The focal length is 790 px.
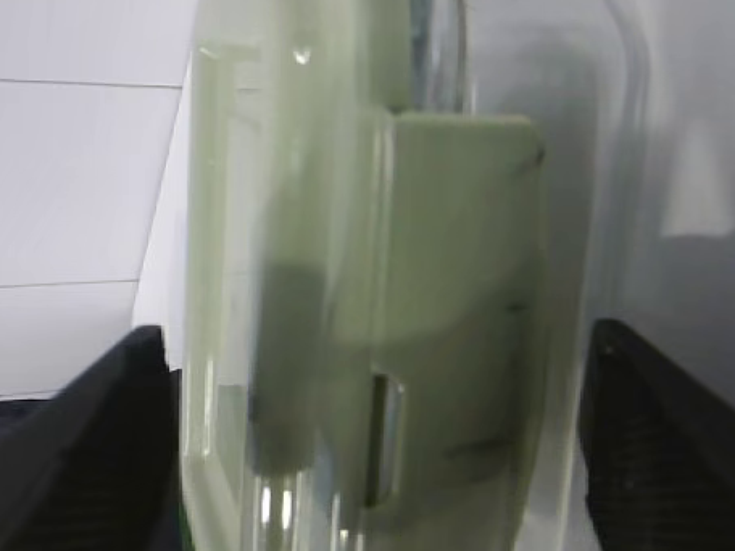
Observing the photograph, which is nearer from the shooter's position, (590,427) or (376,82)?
(376,82)

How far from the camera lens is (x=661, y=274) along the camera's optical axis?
126 millimetres

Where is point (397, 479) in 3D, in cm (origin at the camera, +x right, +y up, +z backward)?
(0.4, -2.4, -9.7)

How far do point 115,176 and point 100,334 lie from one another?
0.416 meters

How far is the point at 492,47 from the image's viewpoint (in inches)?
6.70

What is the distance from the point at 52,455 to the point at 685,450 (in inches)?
2.57

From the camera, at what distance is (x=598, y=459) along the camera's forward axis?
112 mm

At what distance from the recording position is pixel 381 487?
98mm

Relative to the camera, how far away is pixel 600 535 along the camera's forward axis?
11.3 cm

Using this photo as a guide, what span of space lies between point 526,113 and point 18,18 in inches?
18.08

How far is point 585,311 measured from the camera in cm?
14.6

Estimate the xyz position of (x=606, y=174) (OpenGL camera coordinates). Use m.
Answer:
(0.042, 0.018, -0.137)

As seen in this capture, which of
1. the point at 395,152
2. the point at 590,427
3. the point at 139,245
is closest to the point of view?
the point at 395,152

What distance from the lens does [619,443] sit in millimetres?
103

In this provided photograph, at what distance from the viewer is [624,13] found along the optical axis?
0.130 meters

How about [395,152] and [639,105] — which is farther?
[639,105]

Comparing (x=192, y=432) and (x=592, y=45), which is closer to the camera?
(x=592, y=45)

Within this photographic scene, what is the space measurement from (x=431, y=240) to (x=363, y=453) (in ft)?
0.089

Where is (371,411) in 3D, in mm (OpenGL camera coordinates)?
(0, -16, -95)

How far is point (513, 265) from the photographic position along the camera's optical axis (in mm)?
94

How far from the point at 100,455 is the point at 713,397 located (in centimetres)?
7.1

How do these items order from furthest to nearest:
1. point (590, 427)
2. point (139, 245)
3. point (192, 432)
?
point (139, 245) > point (192, 432) > point (590, 427)

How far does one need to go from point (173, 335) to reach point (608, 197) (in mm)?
583
